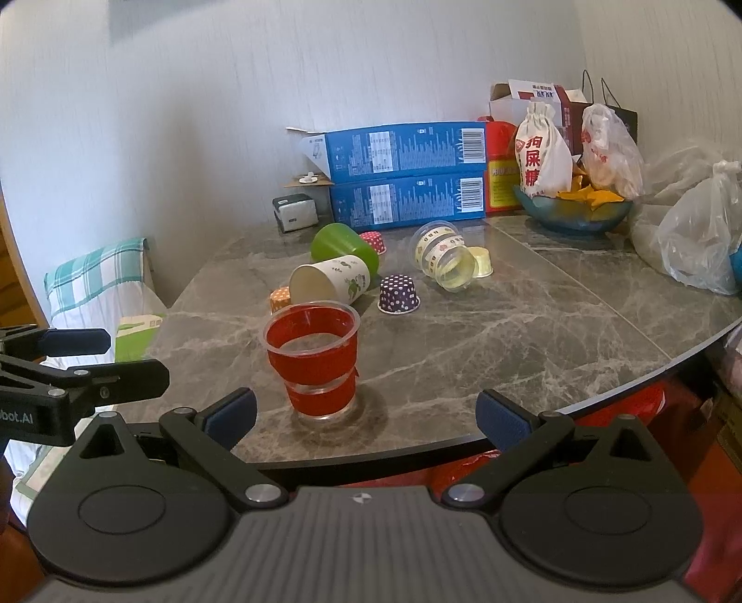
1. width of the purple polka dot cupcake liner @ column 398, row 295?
42 mm.
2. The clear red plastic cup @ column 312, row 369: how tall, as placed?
74 mm.
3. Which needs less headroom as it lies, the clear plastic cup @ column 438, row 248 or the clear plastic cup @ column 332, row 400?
The clear plastic cup @ column 332, row 400.
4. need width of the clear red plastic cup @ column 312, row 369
62 mm.
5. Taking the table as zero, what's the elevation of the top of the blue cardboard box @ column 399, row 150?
190 mm.
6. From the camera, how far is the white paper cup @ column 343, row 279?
370 mm.
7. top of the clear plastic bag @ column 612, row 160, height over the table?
224 mm.
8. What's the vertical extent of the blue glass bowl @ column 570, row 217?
67 mm.
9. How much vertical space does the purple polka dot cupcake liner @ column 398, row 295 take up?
30 mm.
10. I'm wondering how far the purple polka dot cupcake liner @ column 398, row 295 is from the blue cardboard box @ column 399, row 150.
350 mm.
